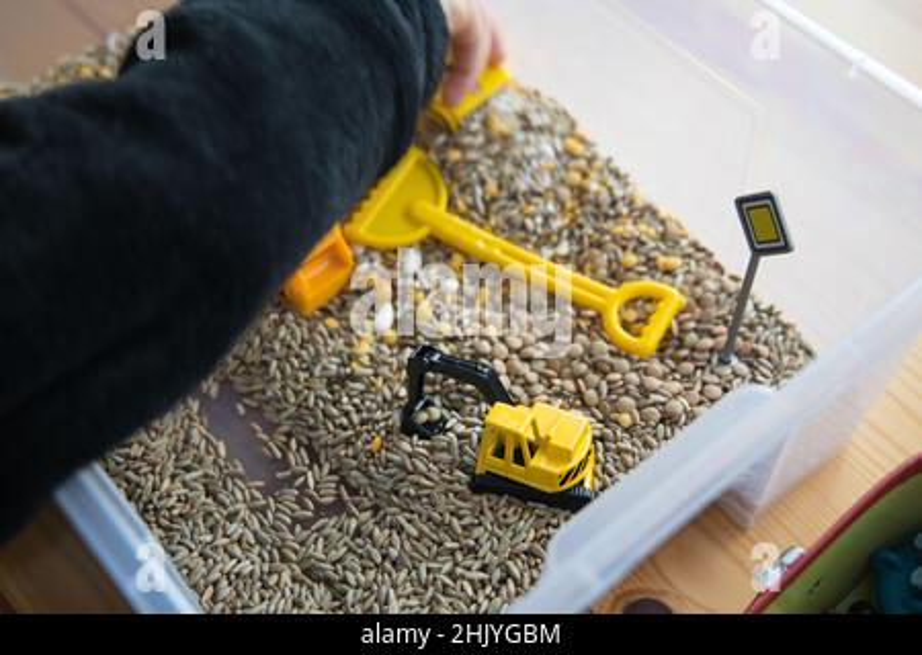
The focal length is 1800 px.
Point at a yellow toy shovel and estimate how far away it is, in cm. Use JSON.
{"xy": [427, 217], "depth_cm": 78.2}
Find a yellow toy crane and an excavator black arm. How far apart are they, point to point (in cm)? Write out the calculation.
Yellow toy crane: pixel (511, 437), depth ≈ 67.6 cm
Excavator black arm: pixel (455, 373), depth ≈ 69.8 cm
Offset in the image plane ≈ 3.1 cm
Depth offset = 69.8 - 67.6 = 2.2 cm
Straight-line distance = √(offset in the image plane² + depth offset²) = √(3.1² + 2.2²) = 3.8 cm
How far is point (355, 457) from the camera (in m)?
0.72
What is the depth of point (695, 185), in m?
0.78
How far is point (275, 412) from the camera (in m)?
0.73
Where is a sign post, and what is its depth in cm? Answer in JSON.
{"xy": [761, 246], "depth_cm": 66.7}
